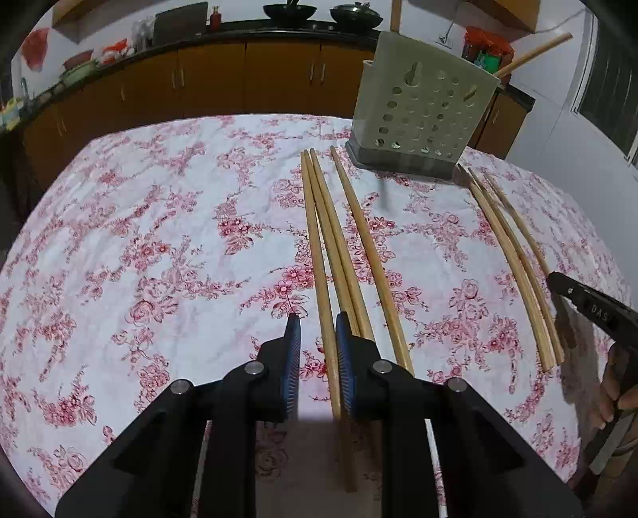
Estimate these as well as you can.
> Depth comparison between the point at (122, 143) and the beige perforated utensil holder at (423, 116): which is farther? Reply in plain English.
The point at (122, 143) is further away.
> Let me check the distance from the point at (387, 346) to the beige perforated utensil holder at (423, 116). Reply in plain English.
I'd say 7.9 inches.
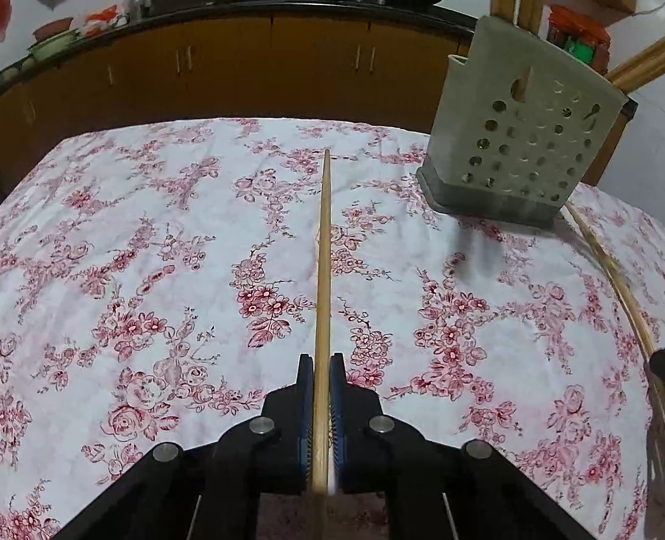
> Depth comparison between the pale green perforated utensil holder at (519, 143) and the point at (195, 114): which is farther? Reply in plain English.
The point at (195, 114) is further away.
> Let me check the distance from the point at (201, 168) to the pale green perforated utensil holder at (519, 143). Reply in plain English.
I'd say 9.1 inches.
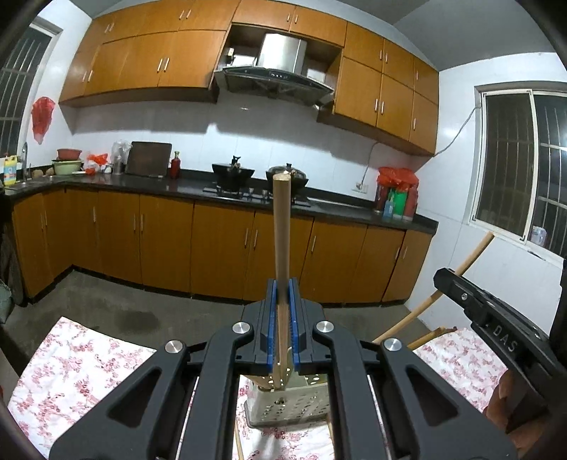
> Depth comparison between the pale green perforated utensil holder at (283, 406) and the wooden chopstick at (281, 230): which is farther? Reply in plain English.
The pale green perforated utensil holder is further away.
> Let me check the distance from the point at (131, 378) to the wooden chopstick at (281, 230). Reply in plain English.
I'd say 3.3 inches.
